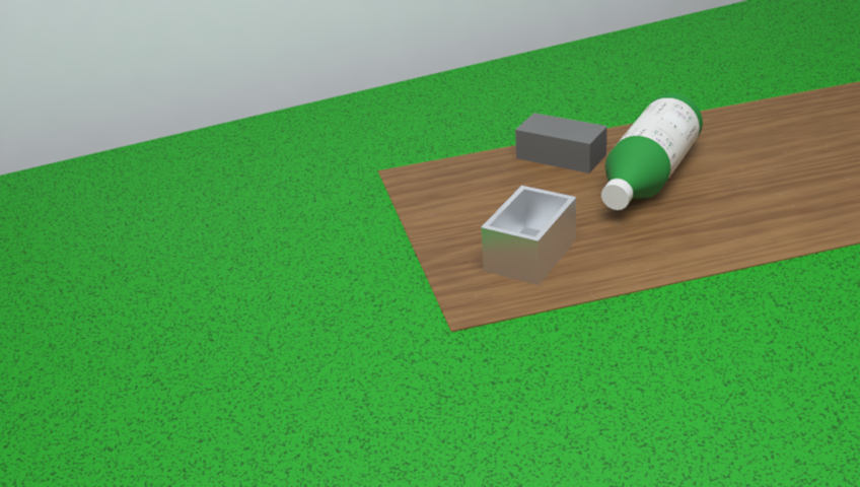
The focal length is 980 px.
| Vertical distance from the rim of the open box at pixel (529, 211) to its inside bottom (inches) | 1.8 in |
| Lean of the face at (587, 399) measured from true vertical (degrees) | 90 deg |
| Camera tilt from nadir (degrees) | 58 deg |
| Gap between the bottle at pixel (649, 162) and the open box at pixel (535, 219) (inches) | 1.8 in |
